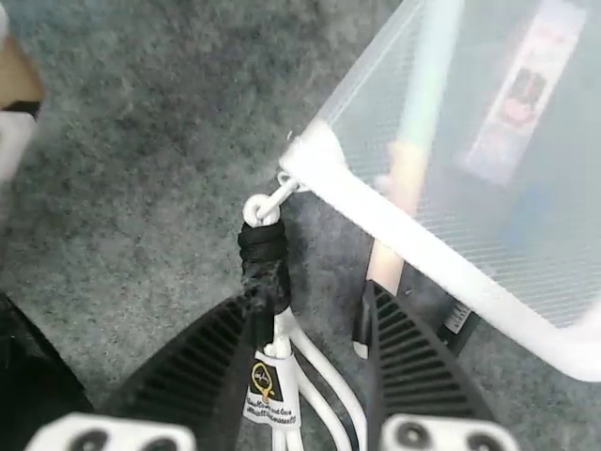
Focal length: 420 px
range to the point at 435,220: 15 cm
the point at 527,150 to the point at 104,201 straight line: 15 cm
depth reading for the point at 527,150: 15 cm
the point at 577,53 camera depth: 14 cm
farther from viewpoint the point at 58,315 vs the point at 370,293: the point at 58,315
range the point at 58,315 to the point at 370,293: 12 cm
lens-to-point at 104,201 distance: 15 cm
